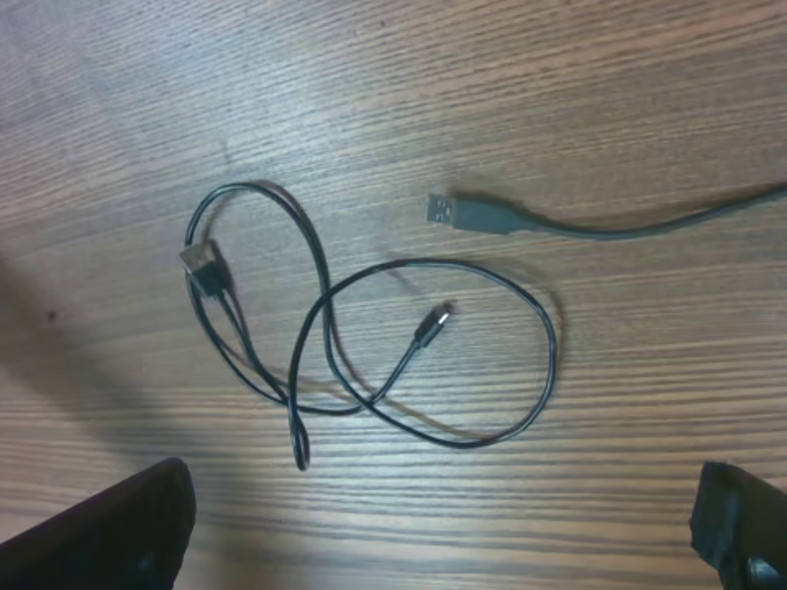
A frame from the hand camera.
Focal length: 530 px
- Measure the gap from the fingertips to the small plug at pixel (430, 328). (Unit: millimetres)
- Close to 169 millimeters.
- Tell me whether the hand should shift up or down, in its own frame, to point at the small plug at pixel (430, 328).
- Move down.
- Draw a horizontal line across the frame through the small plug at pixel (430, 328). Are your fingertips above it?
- No.
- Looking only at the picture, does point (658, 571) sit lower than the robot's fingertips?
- Yes.
